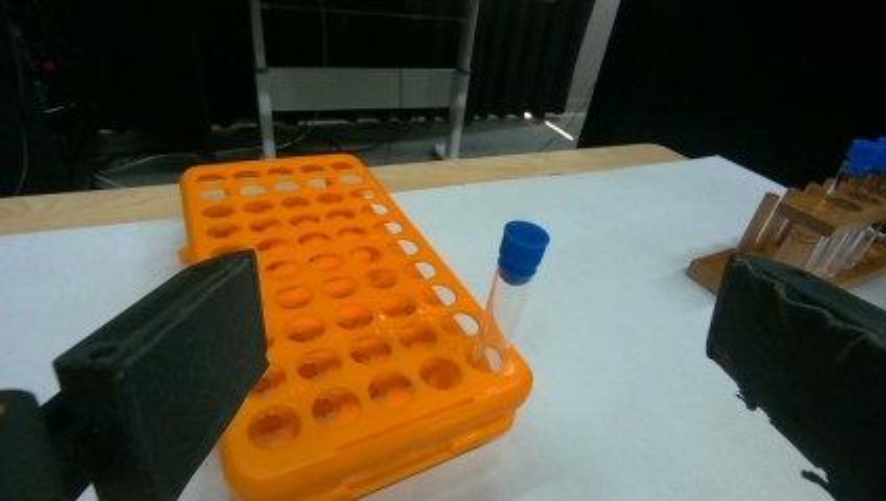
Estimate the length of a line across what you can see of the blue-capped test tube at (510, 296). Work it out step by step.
Actual size ≈ 1.4 cm
Edges: (489, 291), (526, 301)
Size in pixels = √((526 - 489)² + (301 - 291)²) = 38 px
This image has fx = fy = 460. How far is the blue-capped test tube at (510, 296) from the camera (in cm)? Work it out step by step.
Depth = focal length · actual size / size in pixels = 460 · 1.4 / 38 = 16.9 cm
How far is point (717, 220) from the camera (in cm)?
45.1
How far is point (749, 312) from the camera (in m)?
0.078
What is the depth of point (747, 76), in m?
1.102
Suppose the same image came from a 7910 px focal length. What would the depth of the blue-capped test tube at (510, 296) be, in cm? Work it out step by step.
Depth = focal length · actual size / size in pixels = 7910 · 1.4 / 38 = 291.4 cm
